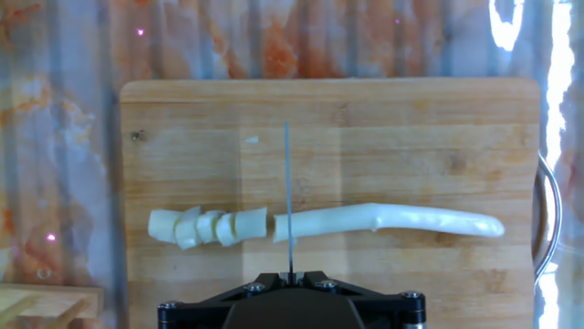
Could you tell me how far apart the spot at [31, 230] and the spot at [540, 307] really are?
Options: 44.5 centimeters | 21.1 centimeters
44.5 centimeters
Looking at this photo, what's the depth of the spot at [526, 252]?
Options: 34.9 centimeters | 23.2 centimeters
34.9 centimeters
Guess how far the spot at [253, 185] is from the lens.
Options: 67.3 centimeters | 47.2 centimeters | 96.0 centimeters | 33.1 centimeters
33.1 centimeters
